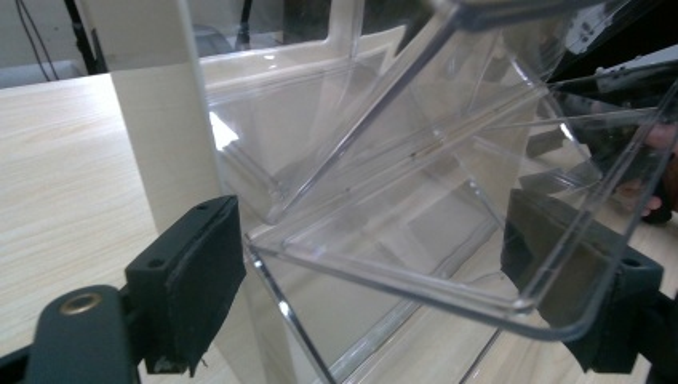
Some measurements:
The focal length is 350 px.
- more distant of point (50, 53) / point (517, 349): Point (50, 53)
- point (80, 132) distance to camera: 33.3 cm
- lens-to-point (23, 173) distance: 28.2 cm
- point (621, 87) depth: 30.8 cm
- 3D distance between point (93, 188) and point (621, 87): 46.3 cm
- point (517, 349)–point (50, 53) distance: 186.4 cm
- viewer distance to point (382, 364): 21.0 cm
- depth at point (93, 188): 28.1 cm
